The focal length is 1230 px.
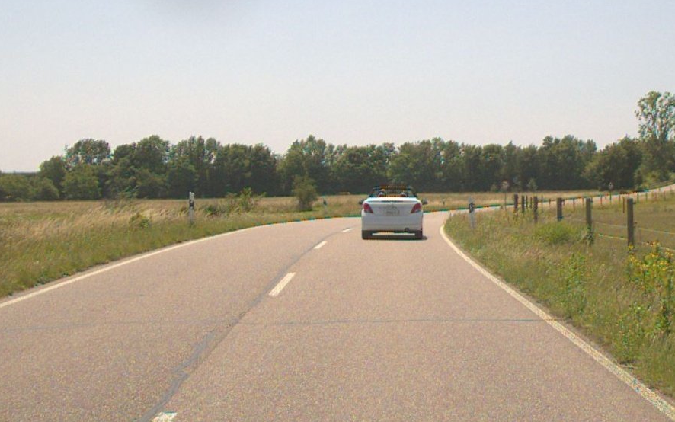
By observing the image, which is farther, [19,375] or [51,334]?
[51,334]

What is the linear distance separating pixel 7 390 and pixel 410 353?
3.43 m

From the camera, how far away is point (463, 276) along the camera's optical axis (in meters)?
19.6

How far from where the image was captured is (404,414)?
26.1ft

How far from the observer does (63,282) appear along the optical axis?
60.6 ft

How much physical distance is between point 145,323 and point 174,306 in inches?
66.6

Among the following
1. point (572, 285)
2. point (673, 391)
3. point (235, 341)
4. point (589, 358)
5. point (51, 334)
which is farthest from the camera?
point (572, 285)

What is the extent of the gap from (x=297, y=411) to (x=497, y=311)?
21.3 feet

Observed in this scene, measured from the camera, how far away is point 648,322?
1072cm

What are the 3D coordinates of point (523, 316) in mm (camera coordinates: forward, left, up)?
(13730, -2084, -1124)

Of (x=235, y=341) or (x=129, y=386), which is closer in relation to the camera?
(x=129, y=386)

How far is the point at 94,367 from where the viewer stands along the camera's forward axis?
33.4ft

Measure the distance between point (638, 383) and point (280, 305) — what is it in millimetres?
6499

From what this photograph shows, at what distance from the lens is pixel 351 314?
14019 mm

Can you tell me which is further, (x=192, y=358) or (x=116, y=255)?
(x=116, y=255)

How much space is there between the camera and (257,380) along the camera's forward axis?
9.49 meters

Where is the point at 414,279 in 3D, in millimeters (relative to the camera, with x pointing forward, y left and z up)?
(18828, -1180, -1008)

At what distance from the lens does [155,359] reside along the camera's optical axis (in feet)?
34.6

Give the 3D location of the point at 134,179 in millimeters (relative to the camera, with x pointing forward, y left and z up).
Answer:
(71303, 11609, 1728)

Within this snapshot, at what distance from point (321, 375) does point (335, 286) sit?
8.04 meters

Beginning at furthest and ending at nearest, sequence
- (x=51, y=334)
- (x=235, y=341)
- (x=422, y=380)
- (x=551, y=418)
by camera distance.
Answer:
1. (x=51, y=334)
2. (x=235, y=341)
3. (x=422, y=380)
4. (x=551, y=418)

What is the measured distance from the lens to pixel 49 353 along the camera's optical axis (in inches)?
431

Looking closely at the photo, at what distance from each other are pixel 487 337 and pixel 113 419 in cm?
483
